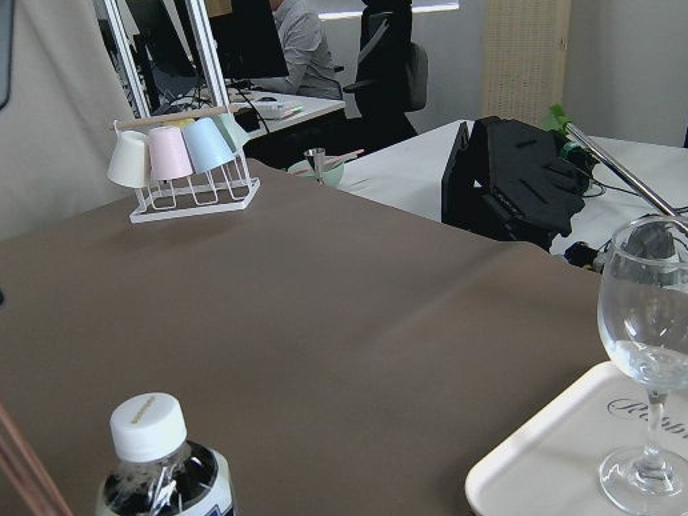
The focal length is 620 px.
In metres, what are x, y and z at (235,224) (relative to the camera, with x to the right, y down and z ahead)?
(-0.185, -0.057, 1.052)

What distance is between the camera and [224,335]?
732 millimetres

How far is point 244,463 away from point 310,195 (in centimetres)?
65.5

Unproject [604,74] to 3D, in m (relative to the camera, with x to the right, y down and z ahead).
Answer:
(1.098, -0.775, 2.621)

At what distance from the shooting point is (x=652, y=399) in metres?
0.402

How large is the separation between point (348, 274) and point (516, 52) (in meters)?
2.195

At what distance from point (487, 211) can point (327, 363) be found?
0.360 m

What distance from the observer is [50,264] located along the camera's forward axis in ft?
3.409

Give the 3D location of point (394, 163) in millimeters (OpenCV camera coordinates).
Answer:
(123, -233, 1521)

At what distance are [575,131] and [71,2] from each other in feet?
4.298

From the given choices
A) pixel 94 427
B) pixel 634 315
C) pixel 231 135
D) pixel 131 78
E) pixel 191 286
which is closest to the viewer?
pixel 634 315

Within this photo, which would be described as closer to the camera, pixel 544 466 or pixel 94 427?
pixel 544 466

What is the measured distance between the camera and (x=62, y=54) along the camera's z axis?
165.6 cm

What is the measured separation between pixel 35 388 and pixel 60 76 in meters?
1.239

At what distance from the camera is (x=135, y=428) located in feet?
0.894

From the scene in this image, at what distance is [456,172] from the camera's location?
38.51 inches

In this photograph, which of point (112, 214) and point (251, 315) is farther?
point (112, 214)

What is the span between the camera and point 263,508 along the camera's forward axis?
0.482 meters

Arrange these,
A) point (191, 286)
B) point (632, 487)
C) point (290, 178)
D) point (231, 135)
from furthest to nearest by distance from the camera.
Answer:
1. point (290, 178)
2. point (231, 135)
3. point (191, 286)
4. point (632, 487)

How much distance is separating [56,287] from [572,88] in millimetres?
2450

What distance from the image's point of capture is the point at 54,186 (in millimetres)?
1756

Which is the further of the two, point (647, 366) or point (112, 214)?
point (112, 214)

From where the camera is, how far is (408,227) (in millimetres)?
915
